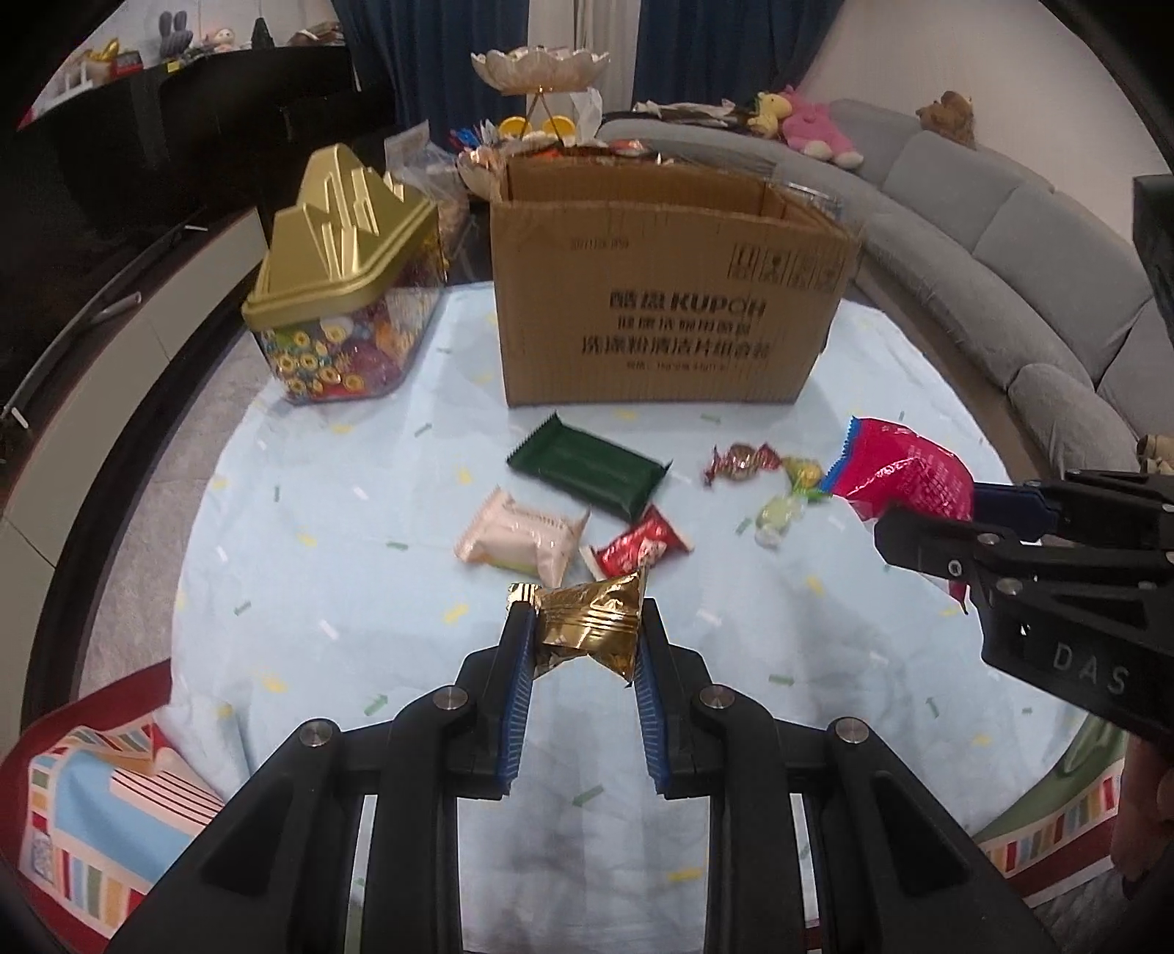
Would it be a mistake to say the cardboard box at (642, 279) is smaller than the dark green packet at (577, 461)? Yes
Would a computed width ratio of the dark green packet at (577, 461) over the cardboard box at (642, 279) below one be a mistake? No
